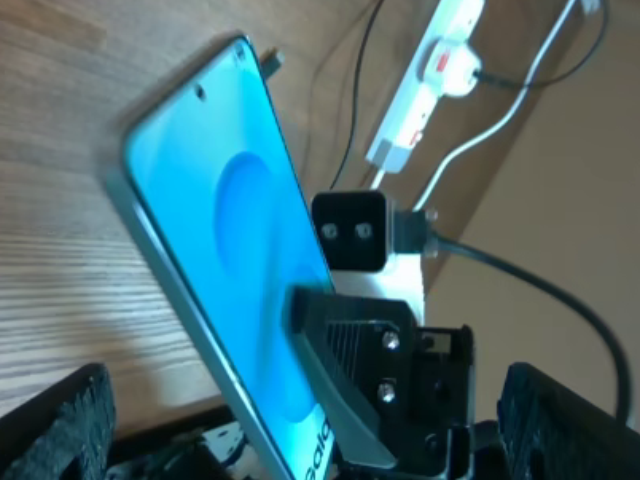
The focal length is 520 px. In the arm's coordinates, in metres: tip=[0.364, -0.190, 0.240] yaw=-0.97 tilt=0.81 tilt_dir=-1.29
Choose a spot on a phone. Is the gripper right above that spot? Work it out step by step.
Phone: pixel (199, 176)
Where the gripper would land: (185, 276)
Offset right in the picture ≈ 0.015 m
Offset up in the picture ≈ 0.014 m
Picture right, in the arm's axes = (cos(yaw), sin(yaw)) = (cos(-0.97), sin(-0.97)) = (0.565, -0.825)
Picture up, in the arm's axes = (-sin(yaw), cos(yaw)) = (0.825, 0.565)
Move = offset right · picture right + offset up · picture up = 0.015 · (0.565, -0.825) + 0.014 · (0.825, 0.565) = (0.020, -0.004) m
New position = tip + move = (0.364, -0.190) + (0.020, -0.004) = (0.384, -0.194) m
Distance to move = √(0.020² + (-0.004)²) = 0.02040 m
Lined up (within 0.02 m)? 0.02040 ≥ 0.02, so no
